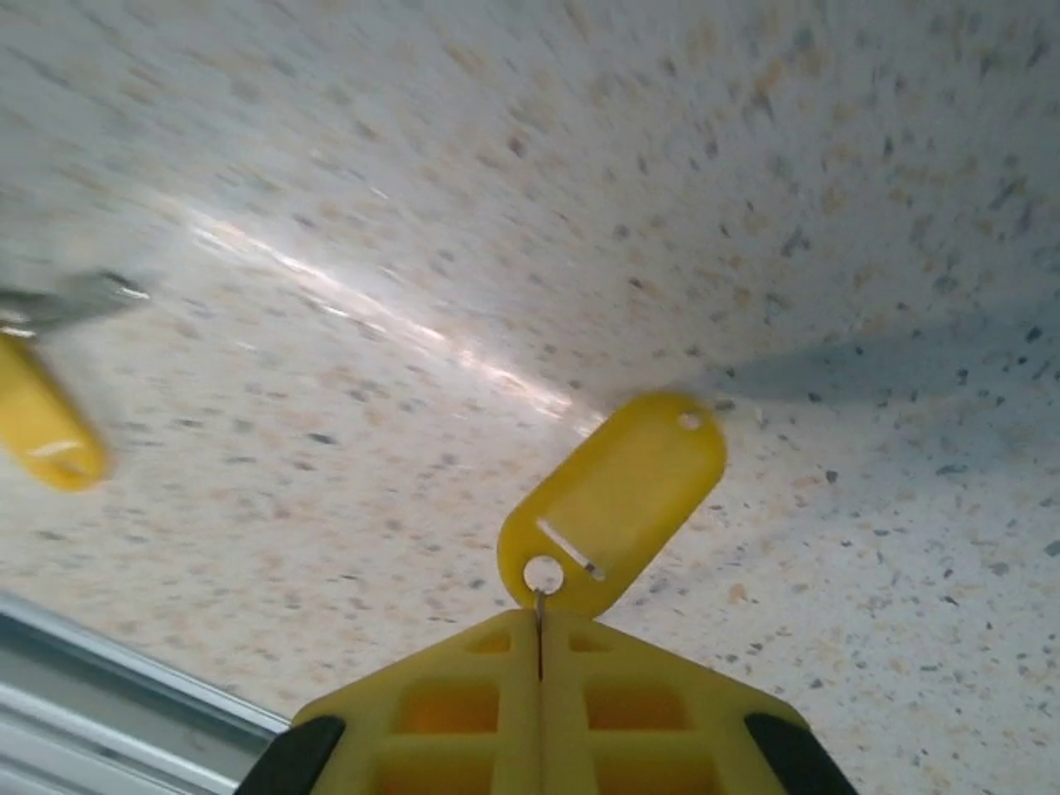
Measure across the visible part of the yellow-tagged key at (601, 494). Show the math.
True span ≈ 2.3 cm
Edges: (563, 460), (660, 548)
Span in the image = √((660 − 563)² + (548 − 460)²) = 131 px
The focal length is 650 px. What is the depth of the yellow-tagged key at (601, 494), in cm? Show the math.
Distance = focal length × true span / span in the image = 650 × 2.3 / 131 = 11.4 cm
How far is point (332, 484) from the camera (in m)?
0.141
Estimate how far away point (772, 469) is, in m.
0.125
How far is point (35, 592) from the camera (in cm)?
17.3
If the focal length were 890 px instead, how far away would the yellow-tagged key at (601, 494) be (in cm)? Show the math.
Distance = focal length × true span / span in the image = 890 × 2.3 / 131 = 15.6 cm
